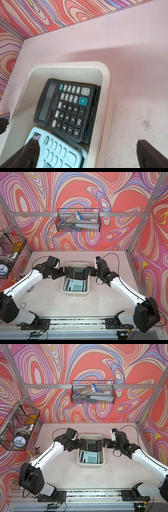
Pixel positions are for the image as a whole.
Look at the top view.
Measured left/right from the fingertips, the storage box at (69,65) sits 4 cm left.
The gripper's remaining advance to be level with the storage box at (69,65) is 14 cm.
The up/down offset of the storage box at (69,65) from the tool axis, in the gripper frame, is 3 cm up.
